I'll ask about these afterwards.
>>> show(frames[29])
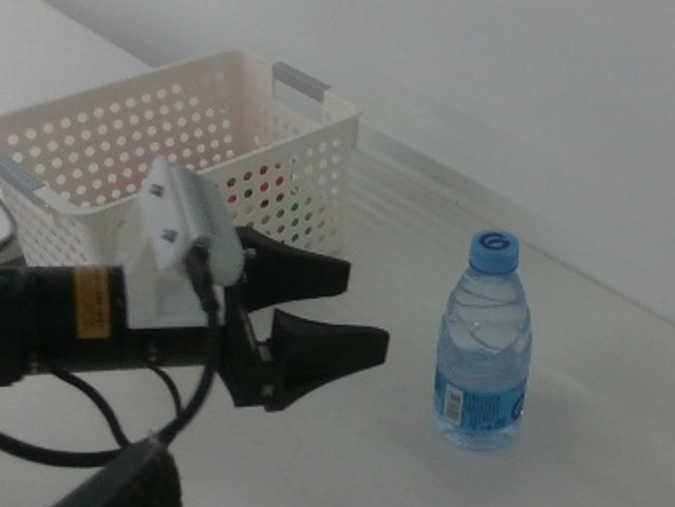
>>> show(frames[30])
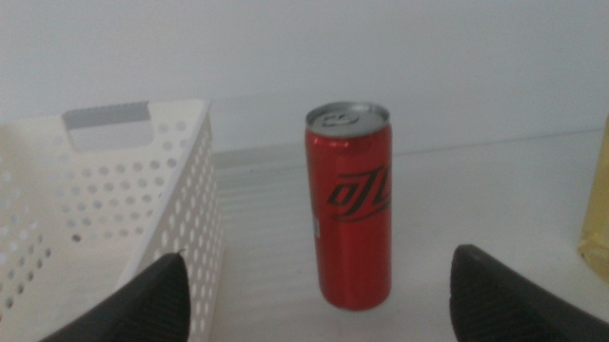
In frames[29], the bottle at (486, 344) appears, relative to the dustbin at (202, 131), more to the right.
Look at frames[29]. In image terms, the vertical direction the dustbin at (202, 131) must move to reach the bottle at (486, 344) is down.
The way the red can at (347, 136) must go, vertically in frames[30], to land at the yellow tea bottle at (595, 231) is down.
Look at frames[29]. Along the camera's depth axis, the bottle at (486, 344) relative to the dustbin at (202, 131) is closer.
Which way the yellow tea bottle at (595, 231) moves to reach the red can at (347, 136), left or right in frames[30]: left.
